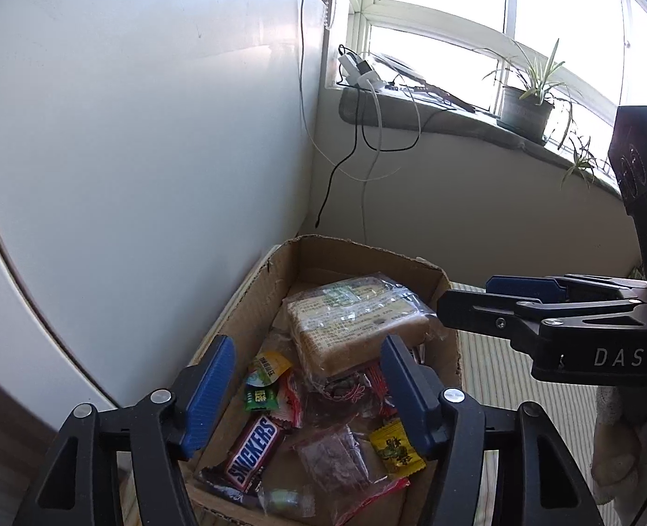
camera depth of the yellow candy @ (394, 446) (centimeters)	17.5
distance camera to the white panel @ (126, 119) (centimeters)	11.3
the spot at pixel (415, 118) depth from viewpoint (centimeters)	52.6
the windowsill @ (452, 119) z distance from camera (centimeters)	51.6
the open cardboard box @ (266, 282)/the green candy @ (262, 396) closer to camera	green candy
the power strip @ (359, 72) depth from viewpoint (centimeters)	55.8
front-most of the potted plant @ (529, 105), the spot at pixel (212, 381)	spot at pixel (212, 381)
